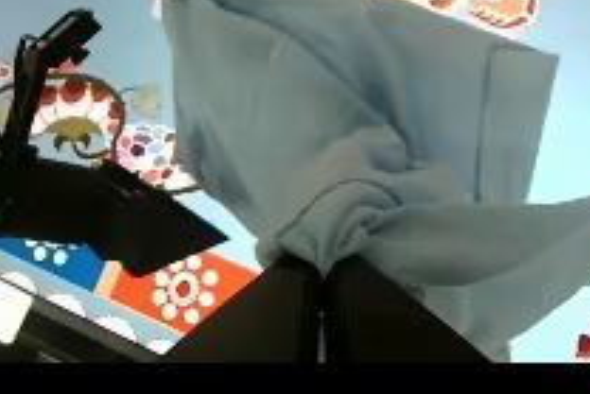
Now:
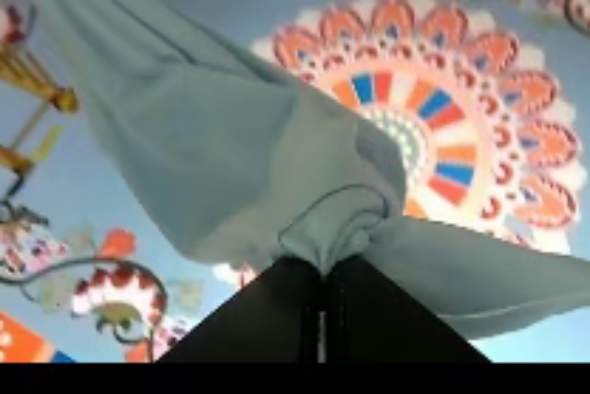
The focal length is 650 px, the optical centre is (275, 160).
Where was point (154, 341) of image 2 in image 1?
[118, 152]
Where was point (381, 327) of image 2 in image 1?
on the gripper
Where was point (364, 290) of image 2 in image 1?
on the gripper
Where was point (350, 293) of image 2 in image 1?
on the gripper
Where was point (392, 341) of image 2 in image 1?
on the gripper
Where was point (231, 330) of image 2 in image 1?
on the gripper
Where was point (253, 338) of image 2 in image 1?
on the gripper
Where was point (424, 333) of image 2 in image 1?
on the gripper
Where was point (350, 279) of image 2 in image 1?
on the gripper
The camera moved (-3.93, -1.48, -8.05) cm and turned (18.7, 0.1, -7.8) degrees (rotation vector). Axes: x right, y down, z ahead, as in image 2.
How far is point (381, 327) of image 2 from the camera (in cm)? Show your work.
In image 1: it moves with the camera, so can't triangulate
Depth by eye ≈ 11.1 cm
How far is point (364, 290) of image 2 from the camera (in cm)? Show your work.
In image 1: it moves with the camera, so can't triangulate
Depth by eye ≈ 12.9 cm
